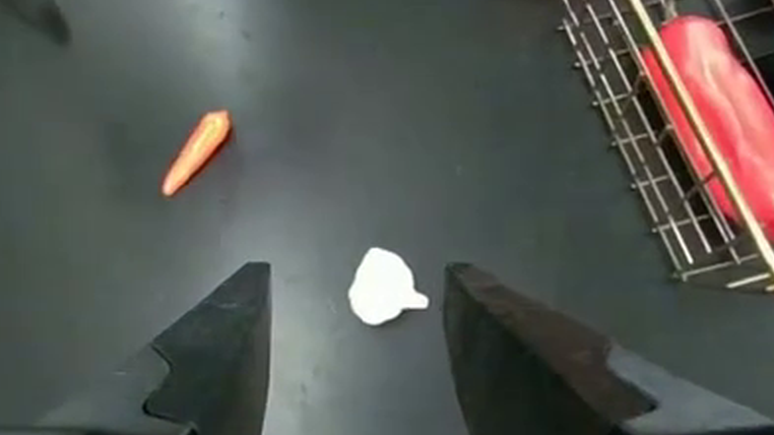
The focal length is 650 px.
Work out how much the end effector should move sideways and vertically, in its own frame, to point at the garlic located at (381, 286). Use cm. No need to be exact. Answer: 2 cm right; 10 cm down
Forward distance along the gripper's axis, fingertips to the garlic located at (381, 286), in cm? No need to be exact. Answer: 18 cm
